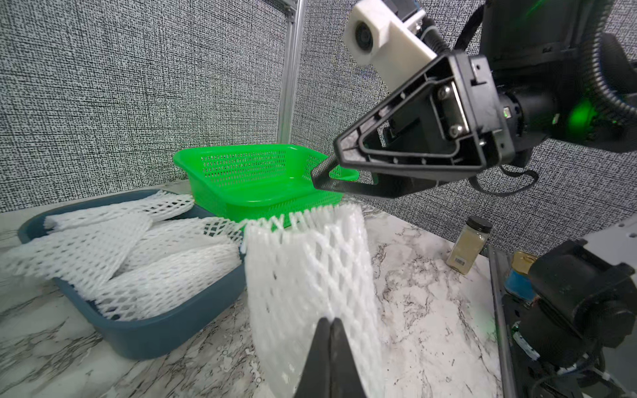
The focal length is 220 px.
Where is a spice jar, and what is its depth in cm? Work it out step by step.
Pixel: (466, 245)
Edge pixels: (456, 270), (482, 218)
Apparent span = sqrt((482 - 456)**2 + (270 - 218)**2) = 58 px
Real span ~ 10.9 cm
Depth = focal length * real span / apparent span = 220 * 10.9 / 58 = 41.3 cm
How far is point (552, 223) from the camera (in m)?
0.512
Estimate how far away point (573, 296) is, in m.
0.251
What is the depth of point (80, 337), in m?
0.219
